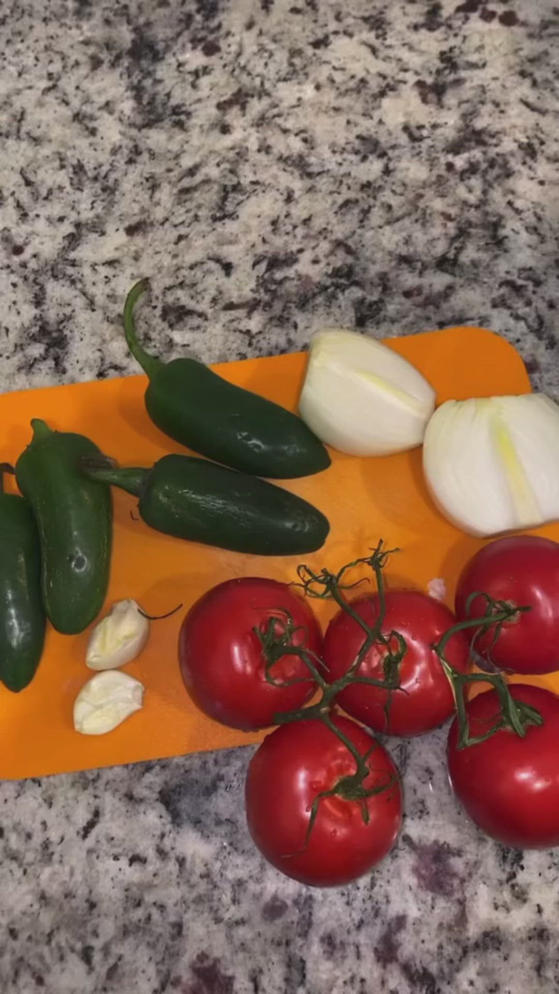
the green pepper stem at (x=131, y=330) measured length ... 42 millimeters
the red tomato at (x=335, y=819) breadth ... 63 millimeters
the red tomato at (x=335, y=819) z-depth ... 402 millimeters
